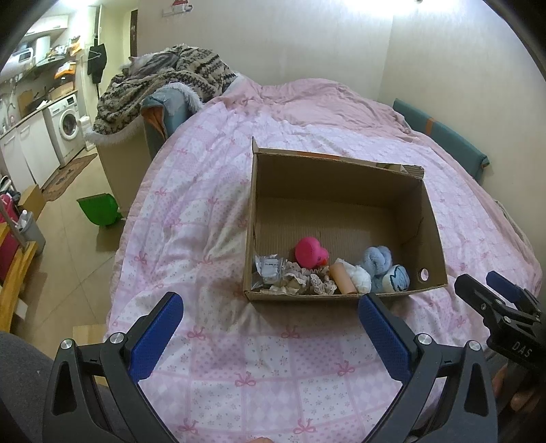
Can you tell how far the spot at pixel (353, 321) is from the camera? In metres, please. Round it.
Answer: 0.29
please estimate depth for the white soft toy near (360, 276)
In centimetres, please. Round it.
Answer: 31
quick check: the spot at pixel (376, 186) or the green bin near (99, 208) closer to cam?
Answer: spot at pixel (376, 186)
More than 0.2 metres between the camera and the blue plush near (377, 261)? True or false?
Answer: True
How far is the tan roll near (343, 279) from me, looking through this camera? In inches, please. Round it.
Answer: 12
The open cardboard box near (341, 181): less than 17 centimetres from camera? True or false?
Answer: False
